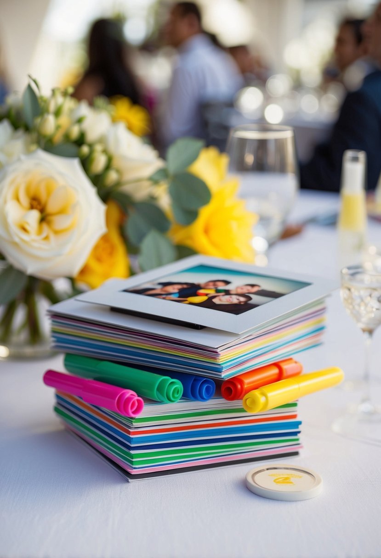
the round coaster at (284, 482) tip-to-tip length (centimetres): 5
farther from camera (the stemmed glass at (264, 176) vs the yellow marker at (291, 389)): stemmed glass
